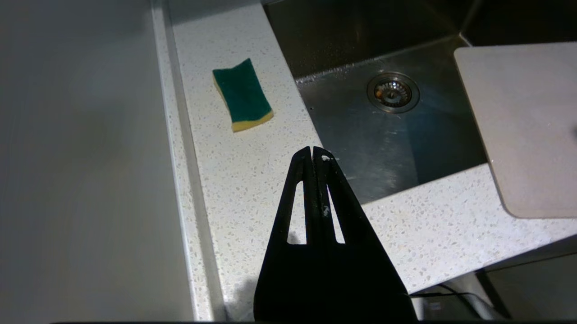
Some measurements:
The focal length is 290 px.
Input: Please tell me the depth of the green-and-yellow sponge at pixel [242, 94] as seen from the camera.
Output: Roughly 384 millimetres from the viewpoint.
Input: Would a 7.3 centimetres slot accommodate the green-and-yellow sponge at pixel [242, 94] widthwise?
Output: Yes.
